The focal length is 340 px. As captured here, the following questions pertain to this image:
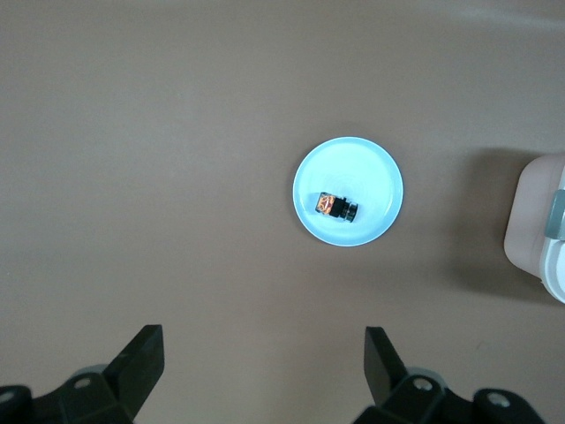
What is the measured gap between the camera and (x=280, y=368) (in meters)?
0.64

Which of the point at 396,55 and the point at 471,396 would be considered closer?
the point at 396,55

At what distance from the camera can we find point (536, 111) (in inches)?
22.63

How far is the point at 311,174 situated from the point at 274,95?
149mm

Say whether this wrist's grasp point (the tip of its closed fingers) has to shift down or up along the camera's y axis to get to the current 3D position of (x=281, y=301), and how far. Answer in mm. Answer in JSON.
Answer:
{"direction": "down", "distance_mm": 94}

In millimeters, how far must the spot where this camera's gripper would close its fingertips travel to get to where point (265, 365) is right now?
522

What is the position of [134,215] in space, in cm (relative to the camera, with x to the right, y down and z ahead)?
(-27.3, 0.0, 61.7)

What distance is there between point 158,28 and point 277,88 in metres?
0.23

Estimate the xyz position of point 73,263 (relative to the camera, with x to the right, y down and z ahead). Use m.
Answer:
(-0.393, 0.089, 0.630)

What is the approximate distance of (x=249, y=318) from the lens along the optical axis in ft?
2.07

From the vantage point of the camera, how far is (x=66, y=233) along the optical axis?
625 millimetres

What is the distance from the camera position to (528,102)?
1.883 feet

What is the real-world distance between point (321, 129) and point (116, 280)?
1.520 feet

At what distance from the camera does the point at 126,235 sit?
622 mm

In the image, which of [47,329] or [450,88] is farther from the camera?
[47,329]

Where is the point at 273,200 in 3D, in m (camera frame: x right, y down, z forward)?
(-0.021, -0.026, 0.606)

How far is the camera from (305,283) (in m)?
0.62

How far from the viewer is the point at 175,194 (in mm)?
611

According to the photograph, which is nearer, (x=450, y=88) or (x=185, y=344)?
(x=450, y=88)

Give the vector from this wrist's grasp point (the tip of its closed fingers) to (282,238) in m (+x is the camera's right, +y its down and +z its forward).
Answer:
(0.005, -0.021, 0.449)

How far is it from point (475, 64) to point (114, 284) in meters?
0.75

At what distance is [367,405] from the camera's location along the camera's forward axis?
640 mm

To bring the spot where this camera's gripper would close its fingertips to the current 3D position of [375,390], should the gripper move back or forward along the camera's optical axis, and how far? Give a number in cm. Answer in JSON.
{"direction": "back", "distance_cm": 3.1}

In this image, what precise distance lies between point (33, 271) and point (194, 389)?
376 millimetres

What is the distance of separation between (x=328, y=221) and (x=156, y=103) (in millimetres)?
365
